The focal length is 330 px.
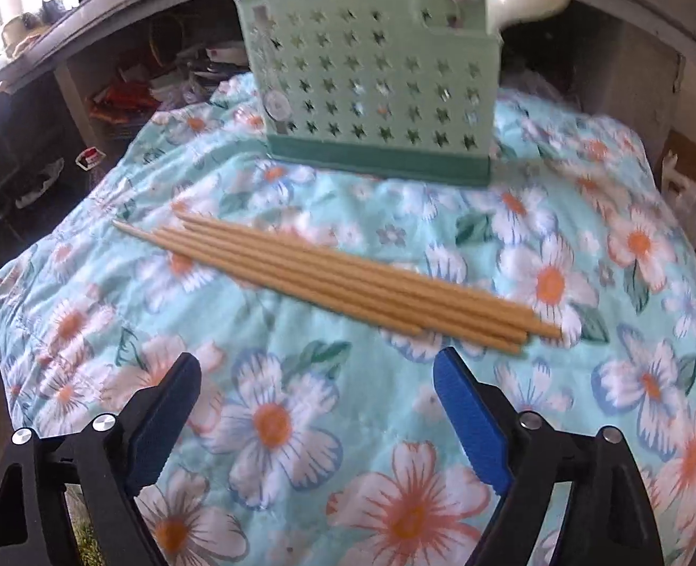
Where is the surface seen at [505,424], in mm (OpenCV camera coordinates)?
(41, 36, 71)

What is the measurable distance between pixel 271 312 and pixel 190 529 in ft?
0.372

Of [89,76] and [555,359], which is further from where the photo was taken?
[89,76]

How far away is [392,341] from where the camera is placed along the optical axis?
0.497ft

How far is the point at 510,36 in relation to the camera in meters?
0.496

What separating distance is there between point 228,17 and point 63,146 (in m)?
0.881

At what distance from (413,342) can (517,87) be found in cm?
56.3

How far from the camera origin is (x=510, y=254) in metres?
0.167

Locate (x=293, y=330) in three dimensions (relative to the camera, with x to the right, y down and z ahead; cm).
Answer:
(-2.6, 2.3, 15.7)

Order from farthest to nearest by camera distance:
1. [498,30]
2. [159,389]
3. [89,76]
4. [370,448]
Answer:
[89,76]
[498,30]
[370,448]
[159,389]

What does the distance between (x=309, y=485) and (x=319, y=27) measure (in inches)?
9.47

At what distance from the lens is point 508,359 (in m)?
0.139

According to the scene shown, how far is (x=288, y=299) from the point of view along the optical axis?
6.59 inches

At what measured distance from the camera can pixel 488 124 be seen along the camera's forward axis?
176 millimetres

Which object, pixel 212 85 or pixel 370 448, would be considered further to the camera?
pixel 212 85

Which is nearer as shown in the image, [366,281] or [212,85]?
[366,281]

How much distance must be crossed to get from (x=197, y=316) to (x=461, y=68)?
20.6 cm

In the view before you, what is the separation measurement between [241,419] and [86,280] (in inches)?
6.38

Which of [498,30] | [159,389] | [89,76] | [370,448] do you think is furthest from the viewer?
[89,76]

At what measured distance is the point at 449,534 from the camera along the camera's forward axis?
0.307ft

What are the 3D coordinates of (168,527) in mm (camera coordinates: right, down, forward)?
(-71, 105, 93)

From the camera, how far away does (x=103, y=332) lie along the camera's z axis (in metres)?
0.157

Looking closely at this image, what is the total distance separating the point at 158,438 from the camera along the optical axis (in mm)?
68
